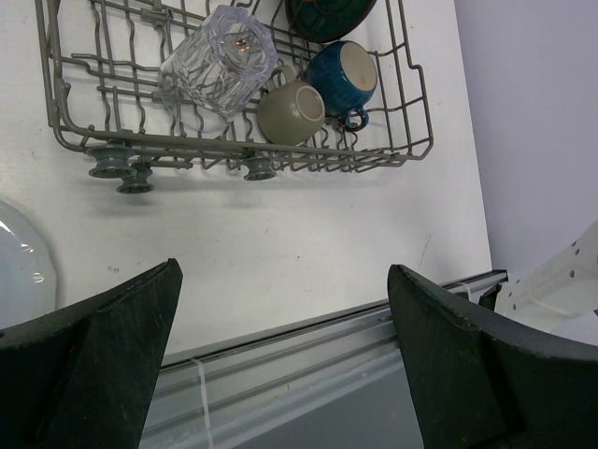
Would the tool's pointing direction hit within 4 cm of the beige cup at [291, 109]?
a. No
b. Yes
a
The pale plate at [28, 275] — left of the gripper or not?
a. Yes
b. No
a
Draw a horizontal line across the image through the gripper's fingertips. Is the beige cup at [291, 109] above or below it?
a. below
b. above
b
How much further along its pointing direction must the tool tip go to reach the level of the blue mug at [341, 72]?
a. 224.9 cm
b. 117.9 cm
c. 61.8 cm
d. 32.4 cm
d
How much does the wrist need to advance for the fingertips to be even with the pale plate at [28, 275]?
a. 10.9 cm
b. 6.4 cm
b
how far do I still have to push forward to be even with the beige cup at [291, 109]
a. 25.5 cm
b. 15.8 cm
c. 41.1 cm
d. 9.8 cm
a
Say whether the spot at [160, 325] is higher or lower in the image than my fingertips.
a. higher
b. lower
b
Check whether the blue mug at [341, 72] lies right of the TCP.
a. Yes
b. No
a
